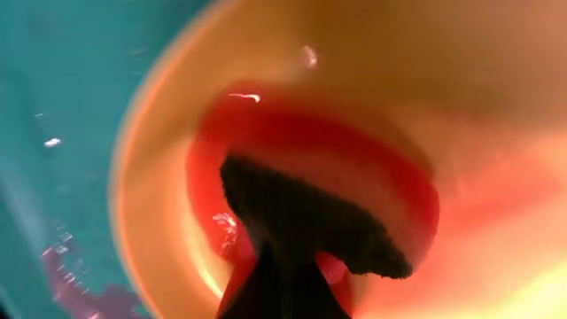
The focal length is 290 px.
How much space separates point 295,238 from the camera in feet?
0.273

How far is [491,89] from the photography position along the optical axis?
0.223ft

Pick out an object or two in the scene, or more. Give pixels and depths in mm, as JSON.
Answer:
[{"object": "plate", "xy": [496, 80], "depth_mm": 67}, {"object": "sponge", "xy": [355, 191], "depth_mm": 82}]

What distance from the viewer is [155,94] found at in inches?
3.35

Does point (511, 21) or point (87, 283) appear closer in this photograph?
point (511, 21)

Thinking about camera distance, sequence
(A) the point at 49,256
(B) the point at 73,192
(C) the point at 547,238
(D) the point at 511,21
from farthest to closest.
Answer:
(A) the point at 49,256
(B) the point at 73,192
(C) the point at 547,238
(D) the point at 511,21

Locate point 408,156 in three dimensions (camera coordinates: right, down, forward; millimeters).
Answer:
(35, -1, 80)

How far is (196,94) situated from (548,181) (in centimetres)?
9.9

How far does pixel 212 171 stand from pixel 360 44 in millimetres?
57

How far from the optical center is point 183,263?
0.378ft

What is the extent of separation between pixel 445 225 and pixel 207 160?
0.076 meters

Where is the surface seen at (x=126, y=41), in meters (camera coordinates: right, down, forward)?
(-0.045, -0.034, 0.082)

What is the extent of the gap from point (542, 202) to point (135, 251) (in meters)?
0.141

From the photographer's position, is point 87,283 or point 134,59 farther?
point 87,283

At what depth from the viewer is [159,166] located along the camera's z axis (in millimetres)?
98

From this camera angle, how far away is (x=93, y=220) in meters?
0.125

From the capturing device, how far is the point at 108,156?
10.4cm

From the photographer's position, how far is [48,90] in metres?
0.096
